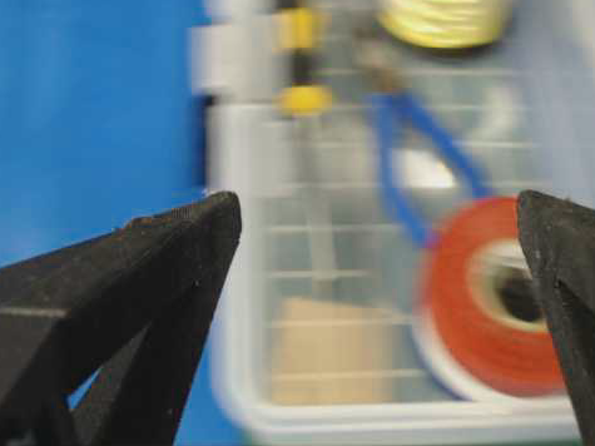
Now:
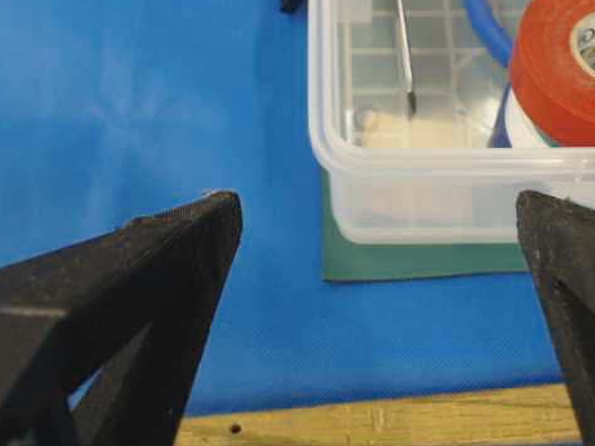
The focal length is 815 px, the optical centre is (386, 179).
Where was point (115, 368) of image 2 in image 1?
on the gripper
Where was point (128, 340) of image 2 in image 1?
on the gripper
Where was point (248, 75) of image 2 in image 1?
hidden
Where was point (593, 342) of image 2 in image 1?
on the gripper
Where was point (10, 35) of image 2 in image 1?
out of view
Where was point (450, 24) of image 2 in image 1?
[366, 197]
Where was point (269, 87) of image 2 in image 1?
hidden
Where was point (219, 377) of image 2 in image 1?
out of view
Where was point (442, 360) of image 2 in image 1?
out of view
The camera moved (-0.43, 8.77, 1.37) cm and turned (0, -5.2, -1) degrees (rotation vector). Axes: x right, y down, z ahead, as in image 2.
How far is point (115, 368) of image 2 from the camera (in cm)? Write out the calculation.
In image 1: it moves with the camera, so can't triangulate
Estimated depth ≈ 12.4 cm
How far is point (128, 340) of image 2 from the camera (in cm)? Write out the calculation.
In image 1: it moves with the camera, so can't triangulate
Estimated depth ≈ 10.6 cm
